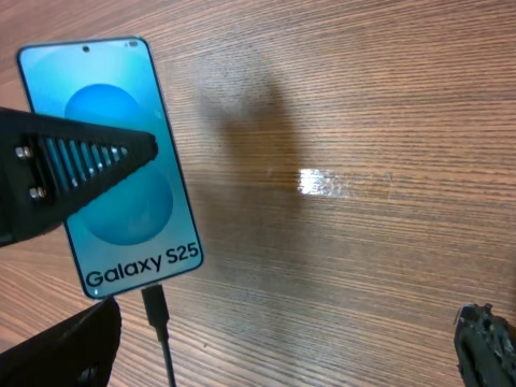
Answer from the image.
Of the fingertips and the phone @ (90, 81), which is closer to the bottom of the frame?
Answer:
the fingertips
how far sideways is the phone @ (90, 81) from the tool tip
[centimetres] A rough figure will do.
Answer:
left: 11 cm
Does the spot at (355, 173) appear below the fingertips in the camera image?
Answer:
no
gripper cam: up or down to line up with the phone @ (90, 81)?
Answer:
up
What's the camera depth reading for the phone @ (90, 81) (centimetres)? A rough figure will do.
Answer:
19 cm
